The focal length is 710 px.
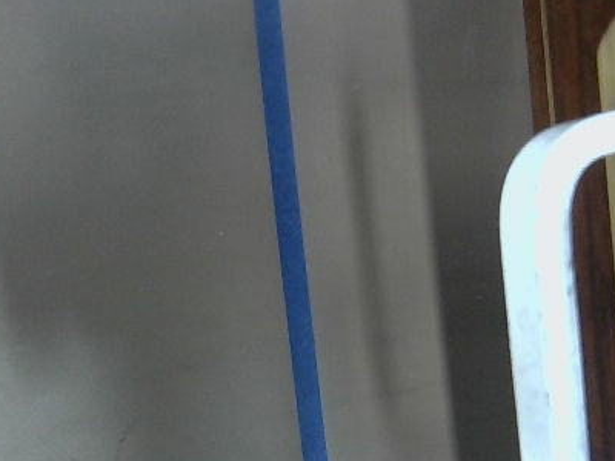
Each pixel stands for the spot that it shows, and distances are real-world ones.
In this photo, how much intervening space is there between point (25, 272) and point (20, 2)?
0.300 feet

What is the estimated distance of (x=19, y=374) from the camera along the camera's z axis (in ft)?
0.799

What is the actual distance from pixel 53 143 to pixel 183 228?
0.174 feet

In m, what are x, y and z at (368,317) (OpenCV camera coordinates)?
(0.024, 0.035, 0.282)

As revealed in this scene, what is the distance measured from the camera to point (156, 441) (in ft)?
0.842

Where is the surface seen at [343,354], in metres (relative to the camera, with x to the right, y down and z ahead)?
(0.014, 0.049, 0.279)

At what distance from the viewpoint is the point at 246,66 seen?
26.9cm

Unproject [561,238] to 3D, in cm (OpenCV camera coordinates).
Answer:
(5.2, 0.2, 14.7)

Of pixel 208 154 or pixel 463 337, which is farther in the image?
pixel 463 337

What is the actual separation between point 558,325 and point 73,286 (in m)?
0.170

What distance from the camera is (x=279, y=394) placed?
0.271 metres

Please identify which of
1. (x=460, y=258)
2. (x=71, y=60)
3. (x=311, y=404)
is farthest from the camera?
(x=460, y=258)

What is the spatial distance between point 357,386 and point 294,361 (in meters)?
0.029

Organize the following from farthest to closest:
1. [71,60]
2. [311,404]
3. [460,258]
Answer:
1. [460,258]
2. [311,404]
3. [71,60]

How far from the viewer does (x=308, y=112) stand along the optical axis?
27.6cm

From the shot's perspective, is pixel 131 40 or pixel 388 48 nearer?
pixel 131 40

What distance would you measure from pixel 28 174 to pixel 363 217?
124mm

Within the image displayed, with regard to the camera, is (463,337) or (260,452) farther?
(463,337)

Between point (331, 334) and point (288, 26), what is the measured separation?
11.8cm

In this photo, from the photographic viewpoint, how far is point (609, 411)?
0.664 ft

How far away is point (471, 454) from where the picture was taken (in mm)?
296

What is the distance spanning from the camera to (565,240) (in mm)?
148

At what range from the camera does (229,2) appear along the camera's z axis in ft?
0.879
